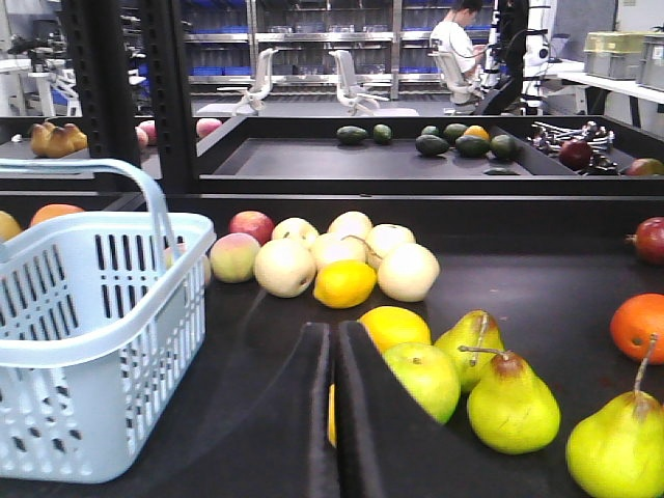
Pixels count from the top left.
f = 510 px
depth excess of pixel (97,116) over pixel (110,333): 57.4 centimetres
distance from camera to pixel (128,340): 38.1 centimetres
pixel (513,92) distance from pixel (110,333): 250.4 centimetres
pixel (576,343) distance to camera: 61.8 centimetres
